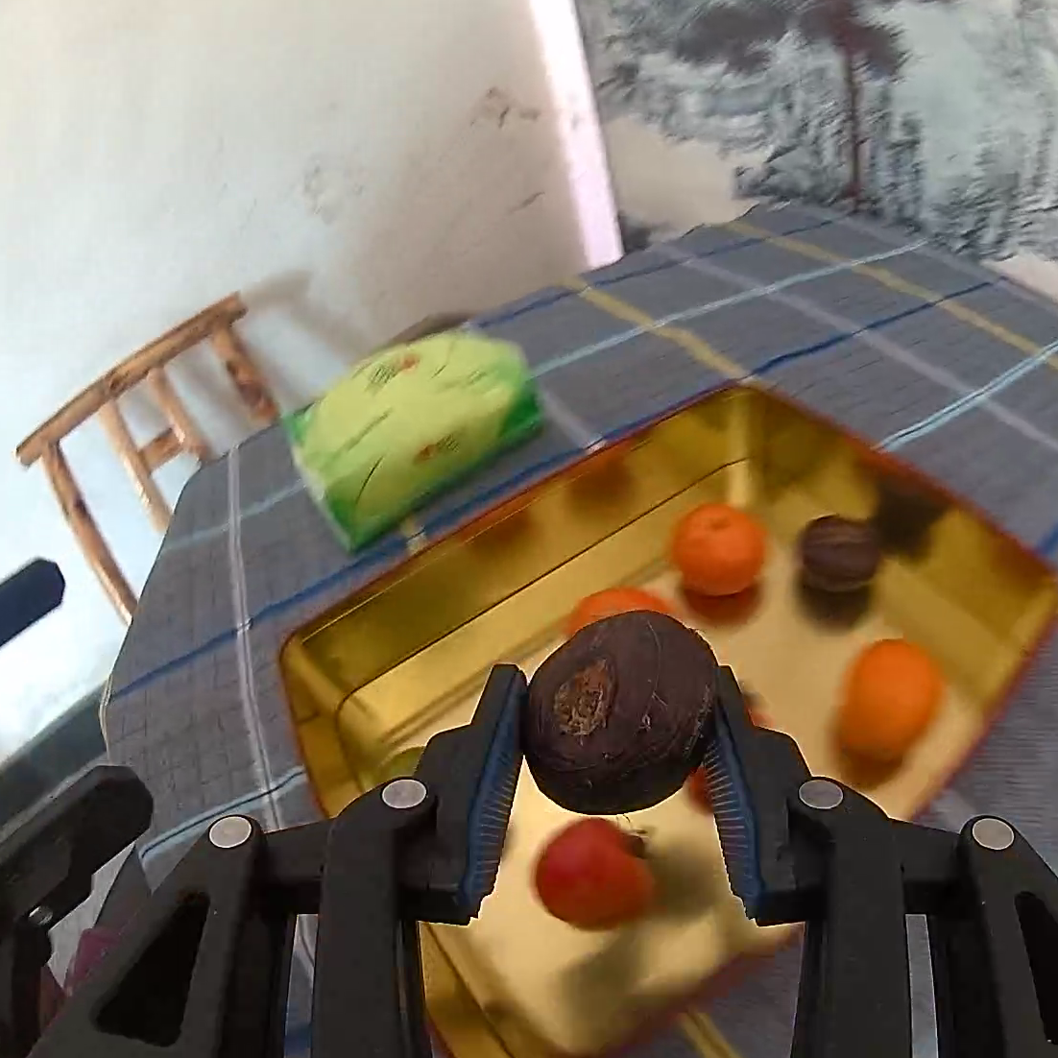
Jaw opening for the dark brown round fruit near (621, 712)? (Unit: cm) 3.5 cm
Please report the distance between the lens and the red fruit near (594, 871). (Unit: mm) 144 mm
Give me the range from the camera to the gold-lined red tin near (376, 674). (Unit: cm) 23.1 cm
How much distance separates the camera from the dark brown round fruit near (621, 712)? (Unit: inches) 3.9 in
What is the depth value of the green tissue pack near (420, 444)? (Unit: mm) 284 mm
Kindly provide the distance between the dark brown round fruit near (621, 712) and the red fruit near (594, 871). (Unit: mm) 78 mm
